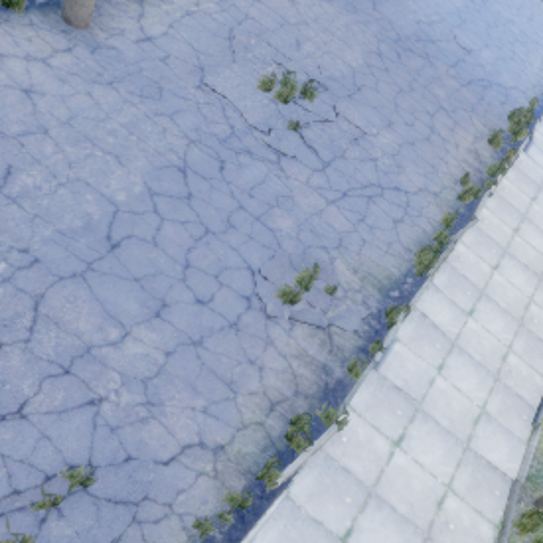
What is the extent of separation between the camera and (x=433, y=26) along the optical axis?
2145 centimetres

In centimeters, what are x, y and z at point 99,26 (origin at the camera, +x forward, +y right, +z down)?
(1303, -314, -429)

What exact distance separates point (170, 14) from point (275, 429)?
9.72 m

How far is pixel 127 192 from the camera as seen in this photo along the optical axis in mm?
10293

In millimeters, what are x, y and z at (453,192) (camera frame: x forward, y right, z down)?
(15062, 4161, -1645)

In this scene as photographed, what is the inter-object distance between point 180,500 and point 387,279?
620cm

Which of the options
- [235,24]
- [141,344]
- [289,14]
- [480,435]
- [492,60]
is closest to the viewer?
[141,344]

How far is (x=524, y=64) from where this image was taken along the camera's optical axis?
23.3 meters

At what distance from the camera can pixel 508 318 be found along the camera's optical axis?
12.7m

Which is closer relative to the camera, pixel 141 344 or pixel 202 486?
pixel 202 486

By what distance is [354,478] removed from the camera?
832cm

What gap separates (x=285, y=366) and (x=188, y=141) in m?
4.75

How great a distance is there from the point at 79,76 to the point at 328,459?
7.76m

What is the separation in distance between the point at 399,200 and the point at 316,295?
4.16 metres

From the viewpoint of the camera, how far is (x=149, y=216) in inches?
399

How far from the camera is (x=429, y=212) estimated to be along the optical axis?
14.0 metres

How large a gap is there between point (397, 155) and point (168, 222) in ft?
22.2

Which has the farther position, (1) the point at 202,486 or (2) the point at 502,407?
(2) the point at 502,407

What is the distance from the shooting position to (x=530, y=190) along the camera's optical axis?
17.0 meters

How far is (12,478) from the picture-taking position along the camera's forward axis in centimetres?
646

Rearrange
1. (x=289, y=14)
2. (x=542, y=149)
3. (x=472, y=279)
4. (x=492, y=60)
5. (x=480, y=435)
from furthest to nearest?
1. (x=492, y=60)
2. (x=542, y=149)
3. (x=289, y=14)
4. (x=472, y=279)
5. (x=480, y=435)

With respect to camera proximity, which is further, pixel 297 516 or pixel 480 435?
pixel 480 435

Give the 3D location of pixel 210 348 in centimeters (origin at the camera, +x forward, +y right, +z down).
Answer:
(884, -85, 113)
